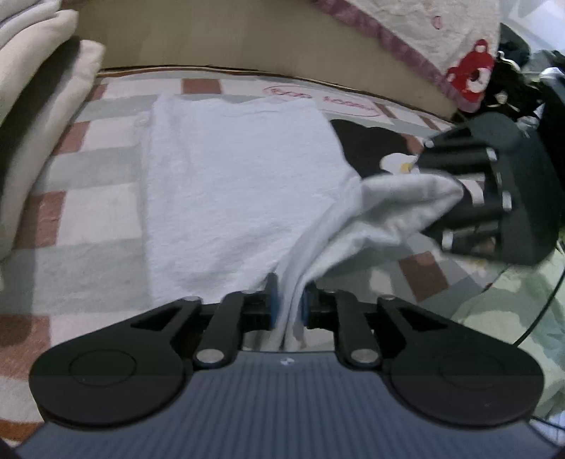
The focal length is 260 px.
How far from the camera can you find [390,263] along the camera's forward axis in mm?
256

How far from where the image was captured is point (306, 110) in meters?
0.358

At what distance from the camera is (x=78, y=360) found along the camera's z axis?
45 mm

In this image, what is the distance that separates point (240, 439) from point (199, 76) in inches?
19.63

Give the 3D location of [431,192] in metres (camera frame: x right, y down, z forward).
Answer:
(0.090, -0.017, 0.142)

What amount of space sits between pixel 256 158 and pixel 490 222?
23.3cm

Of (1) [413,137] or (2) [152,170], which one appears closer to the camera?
(2) [152,170]

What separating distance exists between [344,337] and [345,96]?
0.565 m

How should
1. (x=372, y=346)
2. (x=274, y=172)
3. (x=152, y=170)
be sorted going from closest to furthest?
(x=372, y=346), (x=152, y=170), (x=274, y=172)

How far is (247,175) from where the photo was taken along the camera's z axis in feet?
0.855

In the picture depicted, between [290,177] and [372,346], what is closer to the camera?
[372,346]

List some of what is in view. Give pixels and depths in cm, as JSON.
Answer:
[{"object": "checked mat", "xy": [88, 219], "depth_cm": 19.2}, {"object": "printed quilt", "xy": [441, 35], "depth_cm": 46.0}, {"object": "white garment", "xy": [240, 184], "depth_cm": 25.0}]

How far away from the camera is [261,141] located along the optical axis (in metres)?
0.299

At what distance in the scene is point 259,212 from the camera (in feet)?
0.745

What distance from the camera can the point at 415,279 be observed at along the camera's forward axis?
25.3cm

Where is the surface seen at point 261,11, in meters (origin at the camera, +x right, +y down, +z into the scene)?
(-0.042, -0.392, 0.377)

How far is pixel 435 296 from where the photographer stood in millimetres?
246

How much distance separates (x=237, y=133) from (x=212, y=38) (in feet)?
0.900
